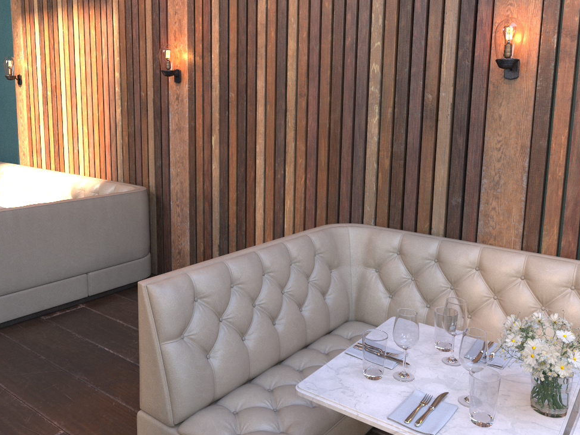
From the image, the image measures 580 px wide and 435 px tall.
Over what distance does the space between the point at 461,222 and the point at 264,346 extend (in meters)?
1.43

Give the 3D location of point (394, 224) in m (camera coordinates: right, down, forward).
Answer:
(0.68, 0.04, 3.46)

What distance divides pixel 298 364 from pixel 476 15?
2188 mm

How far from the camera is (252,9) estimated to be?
3.88m

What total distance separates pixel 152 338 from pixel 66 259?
2.18m

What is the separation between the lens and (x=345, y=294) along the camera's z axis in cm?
331

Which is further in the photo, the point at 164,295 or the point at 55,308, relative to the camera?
the point at 55,308

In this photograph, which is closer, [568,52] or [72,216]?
[568,52]

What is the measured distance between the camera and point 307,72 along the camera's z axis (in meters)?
3.68

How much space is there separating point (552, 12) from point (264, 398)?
2417 millimetres

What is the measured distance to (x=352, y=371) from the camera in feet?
6.46

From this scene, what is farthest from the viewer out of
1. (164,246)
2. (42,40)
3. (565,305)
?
(42,40)

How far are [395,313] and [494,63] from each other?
1547mm

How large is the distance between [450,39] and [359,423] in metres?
2.15

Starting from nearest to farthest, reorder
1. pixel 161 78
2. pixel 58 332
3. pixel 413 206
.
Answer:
pixel 413 206, pixel 58 332, pixel 161 78

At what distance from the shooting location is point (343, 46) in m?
3.48

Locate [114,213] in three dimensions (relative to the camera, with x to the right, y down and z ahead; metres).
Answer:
(-1.47, -0.04, 4.42)

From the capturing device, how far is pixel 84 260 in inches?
168

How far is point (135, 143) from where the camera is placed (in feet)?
16.3

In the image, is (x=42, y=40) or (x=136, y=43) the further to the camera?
(x=42, y=40)

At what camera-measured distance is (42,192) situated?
222 inches

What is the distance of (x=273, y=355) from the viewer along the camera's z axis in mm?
2761

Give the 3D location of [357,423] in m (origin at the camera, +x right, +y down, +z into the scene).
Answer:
(0.31, 0.96, 2.53)
